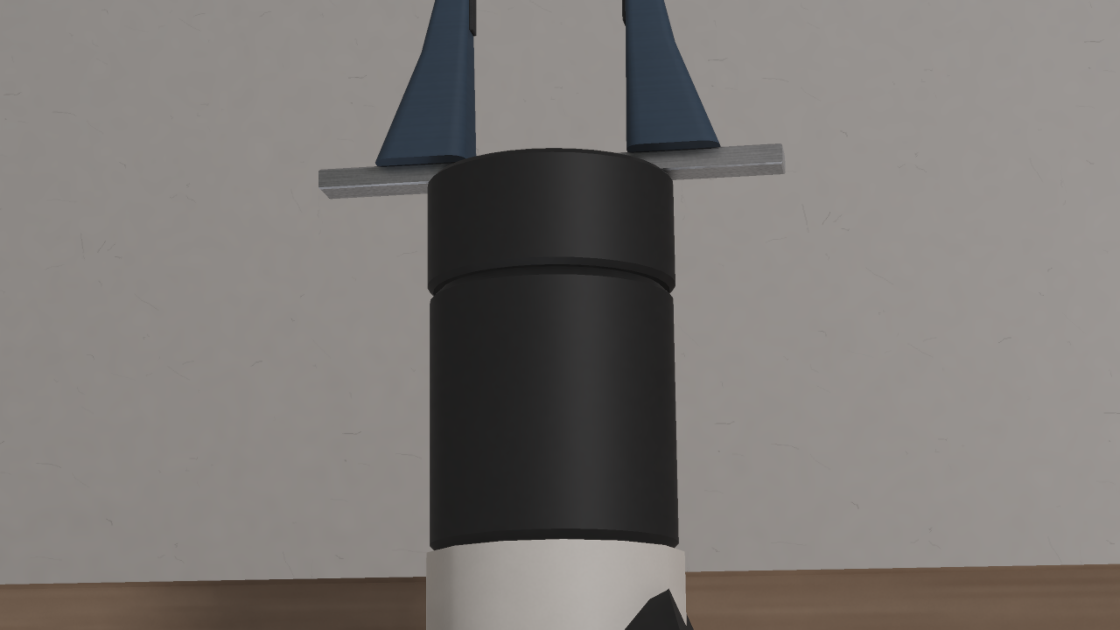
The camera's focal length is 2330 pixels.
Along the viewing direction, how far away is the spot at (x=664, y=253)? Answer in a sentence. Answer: The estimated depth of the spot at (x=664, y=253) from the camera is 0.65 m.
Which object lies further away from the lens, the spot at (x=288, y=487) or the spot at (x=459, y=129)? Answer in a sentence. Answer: Of the two, the spot at (x=288, y=487) and the spot at (x=459, y=129), the farther is the spot at (x=288, y=487).
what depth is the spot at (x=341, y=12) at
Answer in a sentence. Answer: The spot at (x=341, y=12) lies at roughly 1.59 m from the camera.
